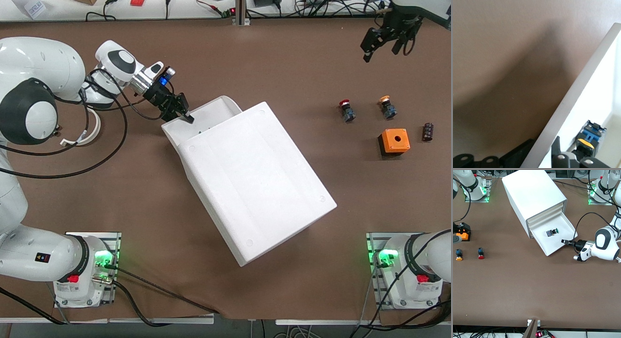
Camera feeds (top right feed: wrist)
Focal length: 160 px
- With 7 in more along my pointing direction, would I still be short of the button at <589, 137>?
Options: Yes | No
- No
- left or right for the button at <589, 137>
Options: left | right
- right
